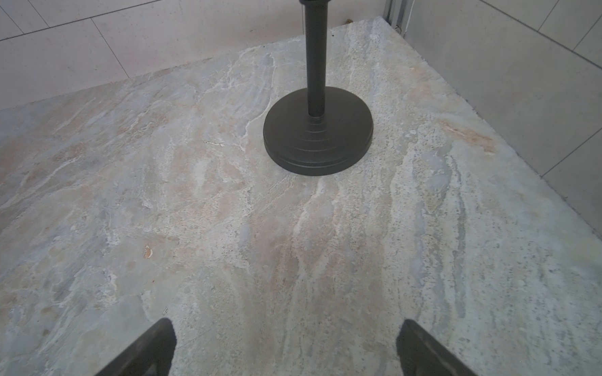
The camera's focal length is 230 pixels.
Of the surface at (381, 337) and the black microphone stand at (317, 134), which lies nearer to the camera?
surface at (381, 337)

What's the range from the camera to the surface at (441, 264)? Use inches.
6.7

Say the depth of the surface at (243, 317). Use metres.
0.157

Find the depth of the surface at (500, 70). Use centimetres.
27.4

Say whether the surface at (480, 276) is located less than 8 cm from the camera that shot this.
No

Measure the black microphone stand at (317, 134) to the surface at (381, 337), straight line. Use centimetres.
16.3

